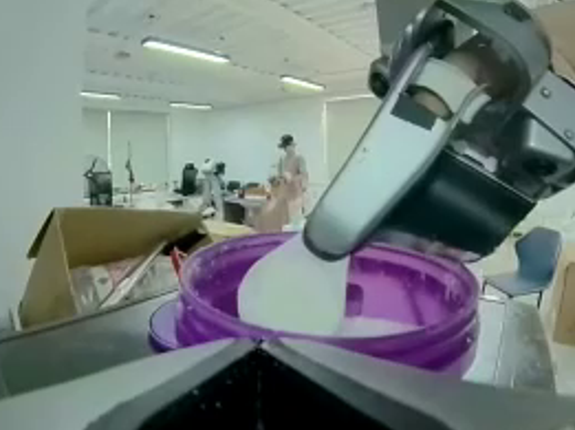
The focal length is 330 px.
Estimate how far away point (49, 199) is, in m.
1.212
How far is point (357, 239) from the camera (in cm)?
13.1
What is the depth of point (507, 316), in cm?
38.5
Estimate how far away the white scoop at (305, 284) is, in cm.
14.4
